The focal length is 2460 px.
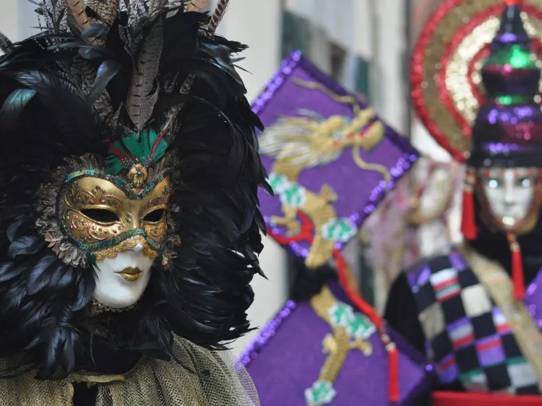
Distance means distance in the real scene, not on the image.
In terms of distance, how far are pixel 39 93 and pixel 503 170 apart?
2.21 m

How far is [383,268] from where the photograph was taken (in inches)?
220

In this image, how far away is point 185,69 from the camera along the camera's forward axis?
3.29 m

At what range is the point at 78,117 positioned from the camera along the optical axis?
318 centimetres

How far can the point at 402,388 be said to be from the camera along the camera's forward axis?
190 inches

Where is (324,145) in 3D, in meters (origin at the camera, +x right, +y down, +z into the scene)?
(0.11, -0.12, 4.98)

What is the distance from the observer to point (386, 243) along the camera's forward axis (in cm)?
562

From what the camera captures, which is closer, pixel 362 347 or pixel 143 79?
pixel 143 79

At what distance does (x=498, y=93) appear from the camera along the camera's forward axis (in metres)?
5.27

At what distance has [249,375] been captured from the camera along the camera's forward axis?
4.17m

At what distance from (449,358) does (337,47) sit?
2.71 feet

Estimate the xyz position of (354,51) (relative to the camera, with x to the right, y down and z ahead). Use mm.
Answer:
(191, -346, 5627)

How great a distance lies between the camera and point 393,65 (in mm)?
5708

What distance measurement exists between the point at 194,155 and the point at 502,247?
2.01 meters

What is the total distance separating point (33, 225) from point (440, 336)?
2.06 metres

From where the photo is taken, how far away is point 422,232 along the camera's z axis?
5.62 metres

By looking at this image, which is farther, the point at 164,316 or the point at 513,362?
the point at 513,362

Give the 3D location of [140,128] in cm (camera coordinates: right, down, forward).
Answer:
(-17, -10, 324)

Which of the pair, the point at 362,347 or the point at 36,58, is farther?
the point at 362,347

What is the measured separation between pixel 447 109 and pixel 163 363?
209cm

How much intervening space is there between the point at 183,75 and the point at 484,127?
80.3 inches
